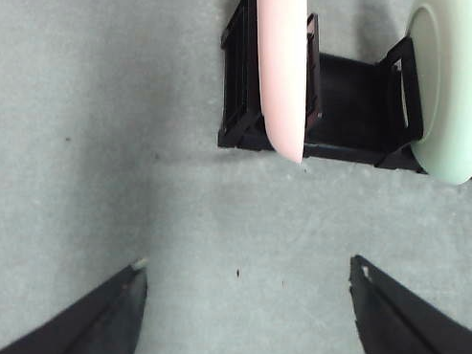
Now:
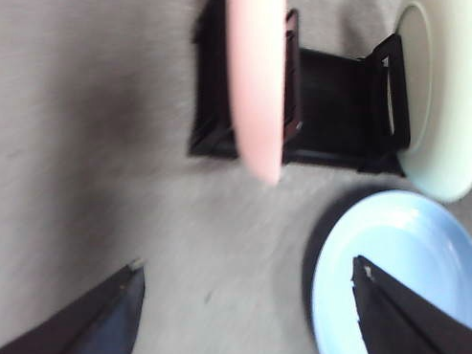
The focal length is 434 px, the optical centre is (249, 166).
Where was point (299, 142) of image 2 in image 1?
[319, 136]
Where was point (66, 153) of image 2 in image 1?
[110, 142]
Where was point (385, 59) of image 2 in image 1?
[398, 62]
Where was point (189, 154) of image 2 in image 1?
[219, 145]
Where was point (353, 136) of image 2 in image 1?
[370, 133]
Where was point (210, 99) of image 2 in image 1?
[239, 92]
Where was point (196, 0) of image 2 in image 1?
[225, 11]
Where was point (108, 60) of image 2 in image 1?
[147, 62]
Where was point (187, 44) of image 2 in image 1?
[217, 49]
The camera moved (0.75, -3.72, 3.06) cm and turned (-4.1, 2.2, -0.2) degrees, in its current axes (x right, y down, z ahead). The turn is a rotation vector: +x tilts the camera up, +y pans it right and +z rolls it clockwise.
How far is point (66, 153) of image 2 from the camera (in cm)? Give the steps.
In image 1: (110, 142)
Lens distortion: small
With the camera's turn undone = (110, 142) rotated by (4.1, -2.2, 0.2) degrees = (91, 110)
Disparity in y = 110 - 153 = -43 px
Pixels from centre = 110 - 166 = -56 px
Depth = (focal length * move down - pixels from centre * move ahead) / disparity = (434 * (-3.72) - (-56) * 3.06) / (-43) = (-1614.48 - (-171.36)) / (-43) = -1443.12 / (-43) = 33.6 cm
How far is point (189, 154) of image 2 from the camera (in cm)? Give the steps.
In image 1: (219, 145)
Lens distortion: small
With the camera's turn undone = (219, 145) rotated by (4.1, -2.2, 0.2) degrees = (202, 113)
Disparity in y = 113 - 154 = -41 px
Pixels from centre = 113 - 166 = -53 px
Depth = (focal length * move down - pixels from centre * move ahead) / disparity = (434 * (-3.72) - (-53) * 3.06) / (-41) = (-1614.48 - (-162.18)) / (-41) = -1452.3 / (-41) = 35.4 cm
